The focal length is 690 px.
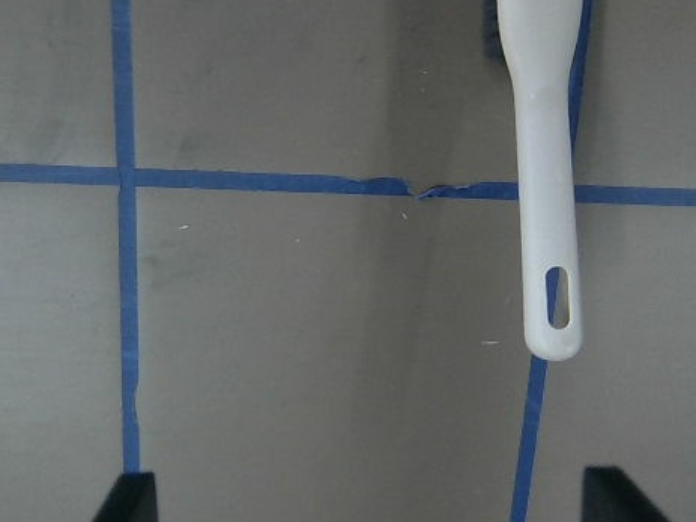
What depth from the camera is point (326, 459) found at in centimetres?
42.8

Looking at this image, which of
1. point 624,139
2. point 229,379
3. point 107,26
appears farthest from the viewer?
point 229,379

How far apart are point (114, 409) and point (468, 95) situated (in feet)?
0.889

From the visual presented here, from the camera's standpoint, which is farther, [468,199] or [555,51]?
[468,199]

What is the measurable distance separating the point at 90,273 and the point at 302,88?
0.157 meters

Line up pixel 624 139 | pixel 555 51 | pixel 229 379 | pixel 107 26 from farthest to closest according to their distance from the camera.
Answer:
1. pixel 229 379
2. pixel 624 139
3. pixel 107 26
4. pixel 555 51

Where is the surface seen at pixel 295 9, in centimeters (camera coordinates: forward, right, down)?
(35.2, -2.7, -12.9)

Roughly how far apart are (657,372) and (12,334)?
37.8 cm

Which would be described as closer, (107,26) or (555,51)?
(555,51)

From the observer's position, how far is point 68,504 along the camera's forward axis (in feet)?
1.398

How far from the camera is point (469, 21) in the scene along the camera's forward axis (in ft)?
1.178

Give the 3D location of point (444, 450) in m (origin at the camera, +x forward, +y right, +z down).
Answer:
(0.431, 0.058, 0.115)

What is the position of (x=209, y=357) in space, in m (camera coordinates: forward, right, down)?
(0.404, -0.080, 0.056)

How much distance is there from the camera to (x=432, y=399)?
421mm

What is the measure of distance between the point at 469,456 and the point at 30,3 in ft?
1.165

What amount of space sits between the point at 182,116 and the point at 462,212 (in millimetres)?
161

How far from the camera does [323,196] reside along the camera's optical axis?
381mm

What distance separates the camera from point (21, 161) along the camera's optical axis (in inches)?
14.37

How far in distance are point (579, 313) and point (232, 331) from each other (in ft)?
0.624

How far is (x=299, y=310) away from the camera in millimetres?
399

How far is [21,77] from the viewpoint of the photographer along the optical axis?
0.352 meters

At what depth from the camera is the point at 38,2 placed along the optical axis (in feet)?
1.123

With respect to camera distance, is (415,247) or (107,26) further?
(415,247)
